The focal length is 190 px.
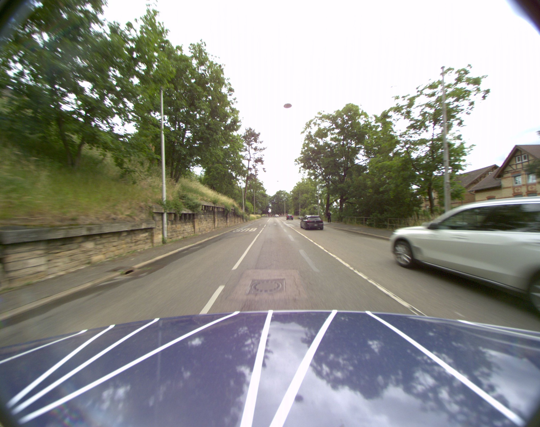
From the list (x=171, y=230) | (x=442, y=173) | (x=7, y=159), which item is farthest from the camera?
(x=442, y=173)

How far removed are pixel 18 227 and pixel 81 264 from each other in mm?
1705

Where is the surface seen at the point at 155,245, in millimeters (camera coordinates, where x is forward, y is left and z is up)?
(9314, 5651, -1471)

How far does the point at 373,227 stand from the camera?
20.1 meters

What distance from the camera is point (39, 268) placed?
4.64 metres

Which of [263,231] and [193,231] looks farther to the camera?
[263,231]

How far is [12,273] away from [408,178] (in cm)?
1770

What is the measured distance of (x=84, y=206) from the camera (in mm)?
6314

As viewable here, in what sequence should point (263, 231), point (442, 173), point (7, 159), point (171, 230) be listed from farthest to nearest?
point (263, 231) > point (442, 173) > point (171, 230) > point (7, 159)

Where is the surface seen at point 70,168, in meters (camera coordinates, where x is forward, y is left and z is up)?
(8.62, 9.13, 2.11)

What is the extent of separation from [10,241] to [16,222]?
0.97m

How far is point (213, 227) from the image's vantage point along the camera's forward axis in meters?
18.9

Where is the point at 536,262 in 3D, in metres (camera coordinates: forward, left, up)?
(2.58, -3.61, -0.63)

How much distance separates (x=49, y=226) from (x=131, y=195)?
13.8 ft

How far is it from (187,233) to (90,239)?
7131 mm

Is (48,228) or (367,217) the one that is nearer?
(48,228)

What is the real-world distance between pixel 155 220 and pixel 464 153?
1917 centimetres

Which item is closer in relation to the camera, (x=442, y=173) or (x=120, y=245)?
(x=120, y=245)

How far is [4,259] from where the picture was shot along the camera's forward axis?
13.2 feet

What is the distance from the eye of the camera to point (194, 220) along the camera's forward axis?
14.2 m

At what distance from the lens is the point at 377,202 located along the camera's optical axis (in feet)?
55.6

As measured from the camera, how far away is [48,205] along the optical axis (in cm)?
563

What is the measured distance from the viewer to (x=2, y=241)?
394 cm
